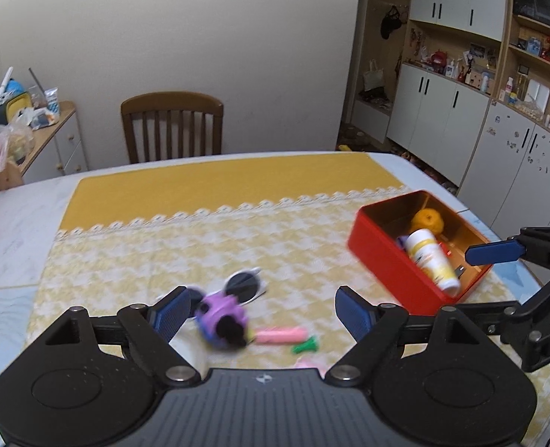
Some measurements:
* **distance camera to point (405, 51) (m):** 2.10
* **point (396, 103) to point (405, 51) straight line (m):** 0.55
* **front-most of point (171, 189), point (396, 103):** point (171, 189)
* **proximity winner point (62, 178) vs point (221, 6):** point (62, 178)
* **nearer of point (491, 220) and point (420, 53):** point (491, 220)
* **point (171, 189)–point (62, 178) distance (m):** 0.29
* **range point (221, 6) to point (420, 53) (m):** 2.21
